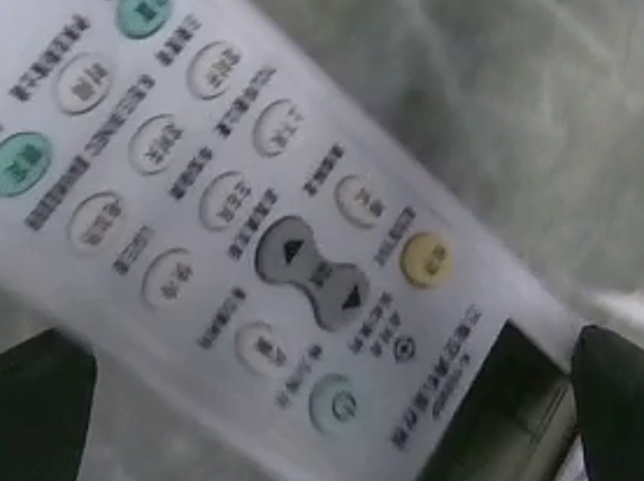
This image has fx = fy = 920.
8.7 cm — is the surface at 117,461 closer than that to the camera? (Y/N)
N
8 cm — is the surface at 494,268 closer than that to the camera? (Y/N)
N
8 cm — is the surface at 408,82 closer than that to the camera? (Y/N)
N
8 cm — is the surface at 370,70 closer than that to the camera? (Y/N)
N
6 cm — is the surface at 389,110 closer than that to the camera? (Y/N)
N
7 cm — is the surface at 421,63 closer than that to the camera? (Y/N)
N
